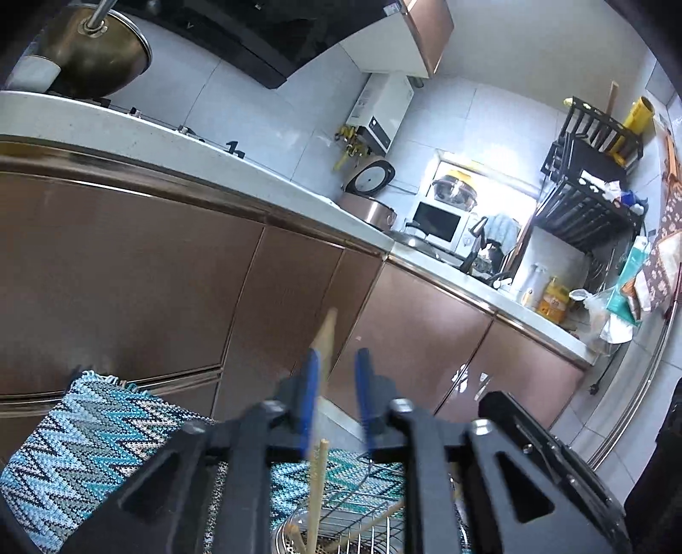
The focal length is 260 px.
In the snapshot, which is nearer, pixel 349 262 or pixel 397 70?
pixel 349 262

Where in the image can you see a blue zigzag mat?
(81, 443)

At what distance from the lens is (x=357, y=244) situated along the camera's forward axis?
0.735 m

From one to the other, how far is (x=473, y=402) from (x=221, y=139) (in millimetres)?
1305

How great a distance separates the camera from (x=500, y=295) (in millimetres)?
750

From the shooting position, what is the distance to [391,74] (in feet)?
3.485

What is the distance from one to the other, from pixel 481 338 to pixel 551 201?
0.684 metres

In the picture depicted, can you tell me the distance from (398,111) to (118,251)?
62.56 inches

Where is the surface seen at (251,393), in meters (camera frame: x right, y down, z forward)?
(-0.229, 0.282, 0.630)

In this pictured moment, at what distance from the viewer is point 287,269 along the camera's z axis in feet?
1.759

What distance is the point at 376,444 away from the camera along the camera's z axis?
71 millimetres

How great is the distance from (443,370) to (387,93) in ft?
4.546

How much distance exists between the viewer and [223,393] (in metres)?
0.532

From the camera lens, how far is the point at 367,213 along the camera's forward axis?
1.295 meters

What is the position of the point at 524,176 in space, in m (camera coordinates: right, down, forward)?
(1.099, -0.652, 1.145)

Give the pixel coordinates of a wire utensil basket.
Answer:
[366,520]

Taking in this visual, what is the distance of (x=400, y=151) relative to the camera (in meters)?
1.478

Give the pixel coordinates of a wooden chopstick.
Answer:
(325,336)

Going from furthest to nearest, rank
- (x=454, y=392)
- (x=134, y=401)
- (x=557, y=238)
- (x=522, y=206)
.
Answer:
(x=522, y=206) > (x=557, y=238) > (x=454, y=392) > (x=134, y=401)

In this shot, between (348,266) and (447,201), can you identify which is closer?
(348,266)
